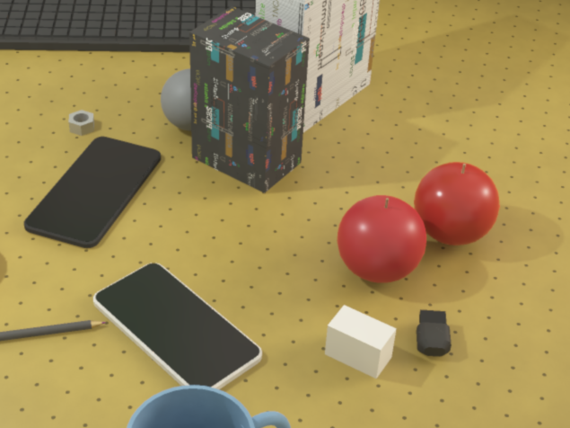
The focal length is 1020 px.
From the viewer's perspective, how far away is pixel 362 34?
114.0 cm

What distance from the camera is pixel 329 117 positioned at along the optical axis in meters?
1.155

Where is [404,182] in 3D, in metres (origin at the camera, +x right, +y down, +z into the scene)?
(0.125, -0.033, 1.069)

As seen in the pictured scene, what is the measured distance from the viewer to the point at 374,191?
105.7 cm

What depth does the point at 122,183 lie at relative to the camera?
3.394 feet

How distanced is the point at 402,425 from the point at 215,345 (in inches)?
6.78

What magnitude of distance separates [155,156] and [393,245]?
300 mm

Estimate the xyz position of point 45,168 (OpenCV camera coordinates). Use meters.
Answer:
(-0.248, -0.047, 1.061)

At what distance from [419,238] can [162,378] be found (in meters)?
0.259

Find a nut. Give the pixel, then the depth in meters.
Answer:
(81, 122), 1.102 meters

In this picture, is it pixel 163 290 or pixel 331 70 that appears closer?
pixel 163 290

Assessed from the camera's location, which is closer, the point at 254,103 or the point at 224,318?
the point at 224,318

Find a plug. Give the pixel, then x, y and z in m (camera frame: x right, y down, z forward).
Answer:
(433, 334), at (0.128, 0.104, 0.880)

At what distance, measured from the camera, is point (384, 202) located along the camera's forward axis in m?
0.923

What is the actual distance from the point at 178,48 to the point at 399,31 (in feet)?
0.940

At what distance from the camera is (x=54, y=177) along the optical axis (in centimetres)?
105.0

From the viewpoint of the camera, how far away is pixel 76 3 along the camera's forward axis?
4.233ft

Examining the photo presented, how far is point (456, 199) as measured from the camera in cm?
94.7
